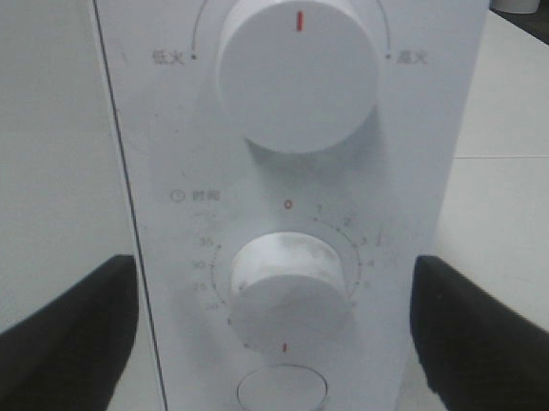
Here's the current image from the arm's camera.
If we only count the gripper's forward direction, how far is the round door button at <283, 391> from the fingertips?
43 mm or so.
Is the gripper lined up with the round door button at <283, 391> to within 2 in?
no
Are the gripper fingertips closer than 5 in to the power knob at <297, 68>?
yes
